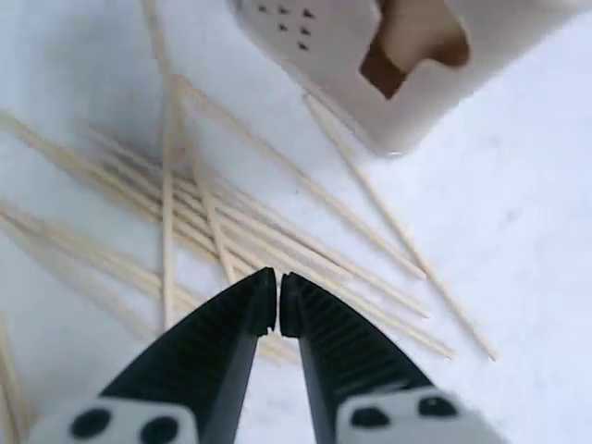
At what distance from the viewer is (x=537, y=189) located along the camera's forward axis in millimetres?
270

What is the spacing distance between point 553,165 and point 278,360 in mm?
215

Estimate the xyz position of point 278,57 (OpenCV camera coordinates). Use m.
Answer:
(-0.017, -0.104, 0.265)

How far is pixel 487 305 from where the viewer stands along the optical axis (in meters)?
0.262

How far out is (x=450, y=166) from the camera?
268 mm

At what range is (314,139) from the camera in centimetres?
26.3

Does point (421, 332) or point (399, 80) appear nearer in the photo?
point (399, 80)

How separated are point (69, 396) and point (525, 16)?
28.2 centimetres

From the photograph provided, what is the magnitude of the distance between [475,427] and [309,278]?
18.6 cm

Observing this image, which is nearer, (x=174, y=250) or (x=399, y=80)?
(x=399, y=80)

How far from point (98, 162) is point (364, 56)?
16.7cm

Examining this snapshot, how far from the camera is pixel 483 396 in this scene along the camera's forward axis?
256 mm

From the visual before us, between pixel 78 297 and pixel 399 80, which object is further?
pixel 78 297

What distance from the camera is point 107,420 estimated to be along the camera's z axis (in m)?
0.073

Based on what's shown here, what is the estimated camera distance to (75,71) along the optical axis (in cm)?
25.5

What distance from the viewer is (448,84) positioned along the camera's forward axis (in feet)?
0.584

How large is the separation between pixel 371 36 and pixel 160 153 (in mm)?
141

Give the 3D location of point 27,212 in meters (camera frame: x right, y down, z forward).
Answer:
(-0.164, -0.006, 0.247)

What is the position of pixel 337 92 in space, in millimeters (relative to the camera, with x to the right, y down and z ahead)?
(20, -82, 264)

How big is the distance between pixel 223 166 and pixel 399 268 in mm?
126

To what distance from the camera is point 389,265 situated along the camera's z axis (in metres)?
0.260
